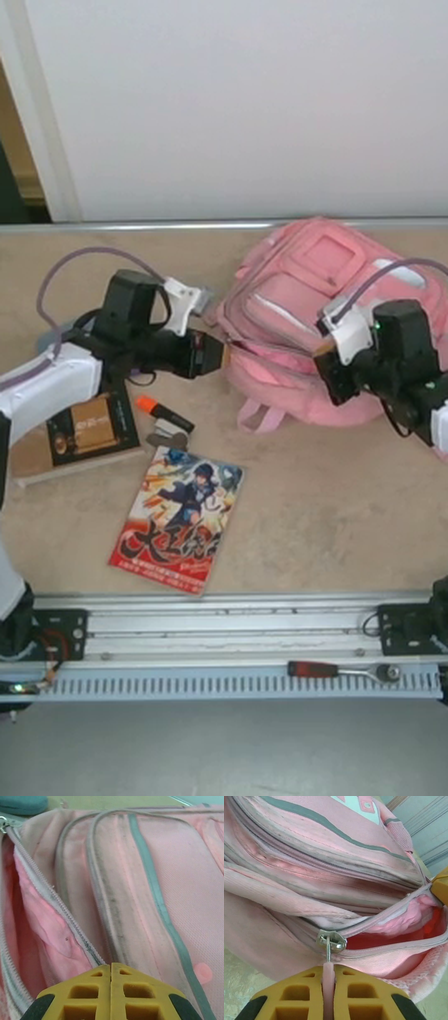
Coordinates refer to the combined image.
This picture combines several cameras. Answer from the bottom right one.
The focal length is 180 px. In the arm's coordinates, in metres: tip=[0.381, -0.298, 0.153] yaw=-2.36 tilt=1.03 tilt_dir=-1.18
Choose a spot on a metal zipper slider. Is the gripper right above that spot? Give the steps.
Metal zipper slider: pixel (331, 940)
Spot straight below the gripper: (260, 985)
Gap right in the image ≈ -0.006 m (as if seen from straight overhead; perspective puts the point's pixel right of the landing spot)
Gap up in the image ≈ 0.014 m
Image right, in the arm's axes = (cos(yaw), sin(yaw)) = (cos(-2.36), sin(-2.36)) = (-0.710, -0.704)
Image up, in the arm's axes = (-sin(yaw), cos(yaw)) = (0.704, -0.710)
Move = gap right · image right + gap up · image up = -0.006 · (-0.710, -0.704) + 0.014 · (0.704, -0.710) = (0.014, -0.006) m
Goal = tip + move = (0.381, -0.298) + (0.014, -0.006) = (0.395, -0.304) m
Length of the move = √(0.014² + (-0.006)²) = 0.015 m
Lined up (within 0.02 m)? 0.015 < 0.02, so yes
